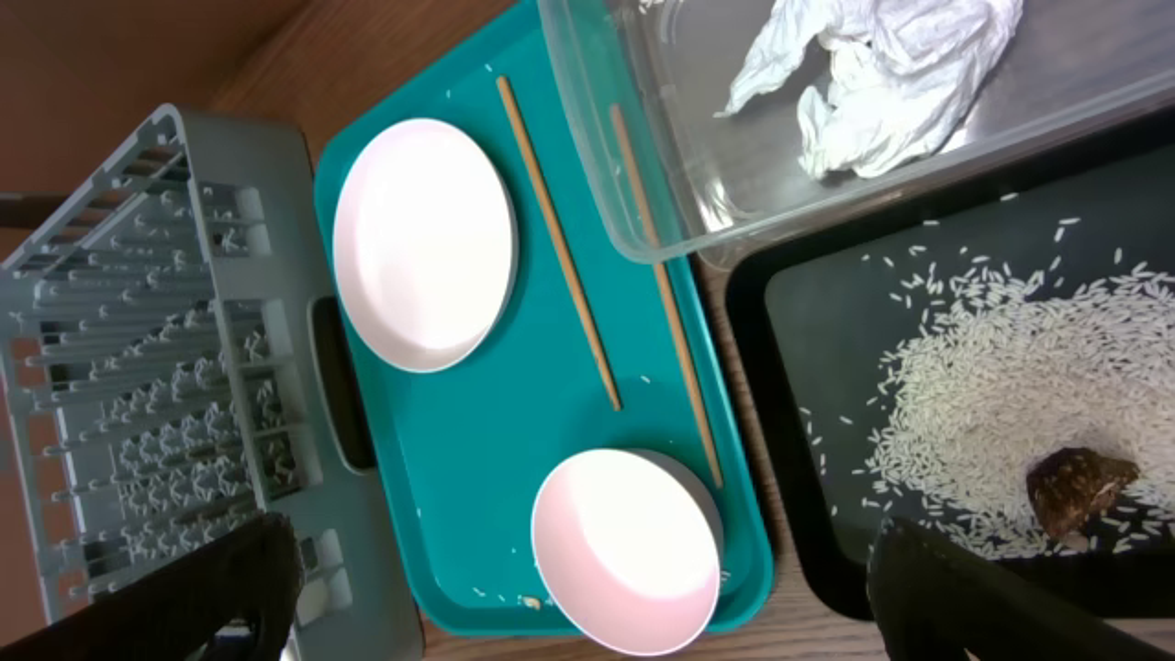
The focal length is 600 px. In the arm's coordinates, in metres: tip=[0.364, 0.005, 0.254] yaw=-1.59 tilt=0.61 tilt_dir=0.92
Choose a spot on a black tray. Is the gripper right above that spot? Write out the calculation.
Black tray: at (817, 320)
Where the gripper would land: (824, 359)
Gap right in the image ~ -0.004 m
Gap up in the image ~ 0.021 m
Image right, in the arm's axes = (cos(yaw), sin(yaw)) = (cos(-1.59), sin(-1.59)) = (-0.019, -1.000)
Image up, in the arm's axes = (-sin(yaw), cos(yaw)) = (1.000, -0.019)
Move = gap right * image right + gap up * image up = -0.004 * (-0.019, -1.000) + 0.021 * (1.000, -0.019) = (0.021, 0.004) m
Goal = tip + move = (0.364, 0.005) + (0.021, 0.004) = (0.385, 0.009) m
Distance to move = sqrt(0.021**2 + 0.004**2) = 0.021 m
Lined up (within 0.02 m)? 0.021 >= 0.02, so no
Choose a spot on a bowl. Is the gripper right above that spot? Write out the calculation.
Bowl: at (626, 526)
Where the gripper would land: (824, 359)
Gap right in the image ~ -0.113 m
Gap up in the image ~ -0.113 m
Image right, in the arm's axes = (cos(yaw), sin(yaw)) = (cos(-1.59), sin(-1.59)) = (-0.019, -1.000)
Image up, in the arm's axes = (-sin(yaw), cos(yaw)) = (1.000, -0.019)
Move = gap right * image right + gap up * image up = -0.113 * (-0.019, -1.000) + (-0.113) * (1.000, -0.019) = (-0.111, 0.115) m
Goal = tip + move = (0.364, 0.005) + (-0.111, 0.115) = (0.253, 0.120) m
Distance to move = sqrt((-0.111)**2 + 0.115**2) = 0.160 m
Lined up (within 0.02 m)? 0.160 >= 0.02, so no
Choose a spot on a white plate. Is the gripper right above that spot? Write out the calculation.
White plate: at (426, 237)
Where the gripper would land: (824, 359)
Gap right in the image ~ -0.287 m
Gap up in the image ~ 0.073 m
Image right, in the arm's axes = (cos(yaw), sin(yaw)) = (cos(-1.59), sin(-1.59)) = (-0.019, -1.000)
Image up, in the arm's axes = (-sin(yaw), cos(yaw)) = (1.000, -0.019)
Move = gap right * image right + gap up * image up = -0.287 * (-0.019, -1.000) + 0.073 * (1.000, -0.019) = (0.078, 0.286) m
Goal = tip + move = (0.364, 0.005) + (0.078, 0.286) = (0.442, 0.291) m
Distance to move = sqrt(0.078**2 + 0.286**2) = 0.296 m
Lined up (within 0.02 m)? 0.296 >= 0.02, so no
